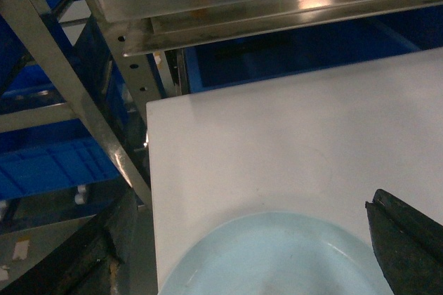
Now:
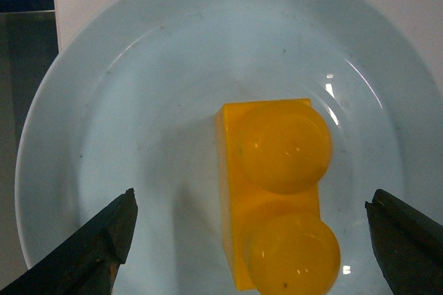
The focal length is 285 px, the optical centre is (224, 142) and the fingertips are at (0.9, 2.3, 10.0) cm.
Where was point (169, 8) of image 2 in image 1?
[219, 241]
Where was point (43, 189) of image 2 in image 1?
out of view
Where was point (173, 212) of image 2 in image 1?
out of view
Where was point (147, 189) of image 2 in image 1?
out of view
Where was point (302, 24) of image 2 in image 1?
[299, 237]
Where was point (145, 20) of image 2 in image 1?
[206, 251]
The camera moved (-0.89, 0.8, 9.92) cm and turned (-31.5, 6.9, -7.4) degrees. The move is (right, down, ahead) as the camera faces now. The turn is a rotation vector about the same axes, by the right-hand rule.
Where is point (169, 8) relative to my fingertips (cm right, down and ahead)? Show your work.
In image 1: (219, 241)
Lens distortion: small
Without the rotation = (219, 241) rotated by (31.5, -6.9, 7.4) degrees = (182, 76)
Parallax in y = 76 - 8 = 68 px
Pixels from centre = 76 - 142 = -66 px
Depth = (focal length * move down - pixels from centre * move ahead) / parallax = (285 * 0.8 - (-66) * 9.92) / 68 = (228 - (-654.72)) / 68 = 882.72 / 68 = 13.0 cm
Right of the camera = (x - centre x) * depth / focal length = (169 - 224) * 13.0 / 285 = -2.5 cm
Down from the camera = (y - centre y) * depth / focal length = (8 - 142) * 13.0 / 285 = -6.1 cm
From the fingertips = (right, down, depth) - fingertips = (-2.5, -6.1, 13.0) - (0.9, 2.3, 10.0) = (-3.4, -8.4, 3.0) cm
Between the fingers? no
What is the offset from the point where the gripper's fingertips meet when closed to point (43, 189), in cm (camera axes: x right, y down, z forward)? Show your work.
In image 1: out of view, so can't triangulate
Depth by eye: about 11.0 cm
Right of the camera = (x - centre x) * depth / focal length = (43 - 224) * 11.0 / 285 = -7.0 cm
Down from the camera = (y - centre y) * depth / focal length = (189 - 142) * 11.0 / 285 = 1.8 cm
From the fingertips = (right, down, depth) - fingertips = (-7.0, 1.8, 11.0) - (0.9, 2.3, 10.0) = (-7.9, -0.5, 1.0) cm
Between the fingers? no
